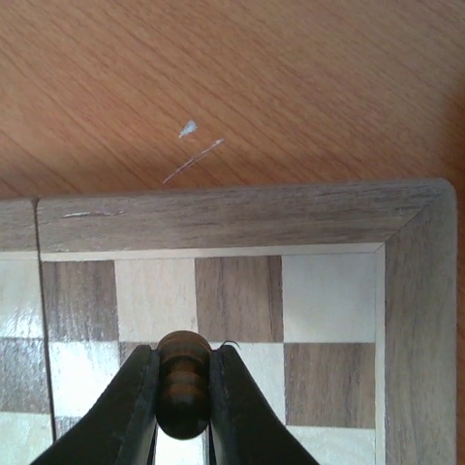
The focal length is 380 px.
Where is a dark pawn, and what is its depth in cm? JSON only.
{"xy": [183, 404], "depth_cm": 7.9}
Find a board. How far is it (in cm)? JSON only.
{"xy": [25, 304], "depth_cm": 14.5}
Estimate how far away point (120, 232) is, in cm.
13.6
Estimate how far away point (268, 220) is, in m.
0.128
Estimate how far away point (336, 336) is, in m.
0.128
